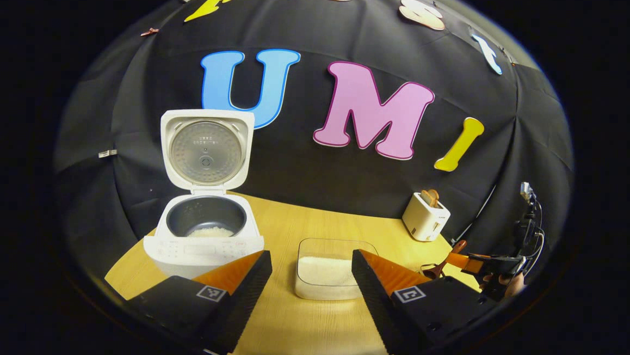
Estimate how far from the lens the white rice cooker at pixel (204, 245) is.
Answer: ~0.219 meters
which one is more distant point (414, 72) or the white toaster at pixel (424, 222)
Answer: the white toaster at pixel (424, 222)
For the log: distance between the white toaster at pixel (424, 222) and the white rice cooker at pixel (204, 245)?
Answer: ~0.695 meters
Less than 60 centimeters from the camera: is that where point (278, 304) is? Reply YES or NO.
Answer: YES
